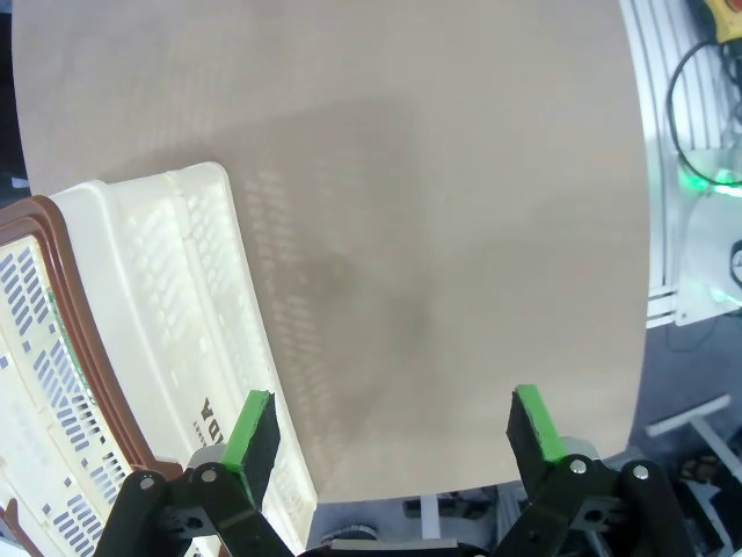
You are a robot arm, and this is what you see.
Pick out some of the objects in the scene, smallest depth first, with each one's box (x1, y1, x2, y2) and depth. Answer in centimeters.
white plastic basket: [52, 162, 317, 552]; 22.2 cm
white plastic basket: [0, 236, 130, 557]; 32.9 cm

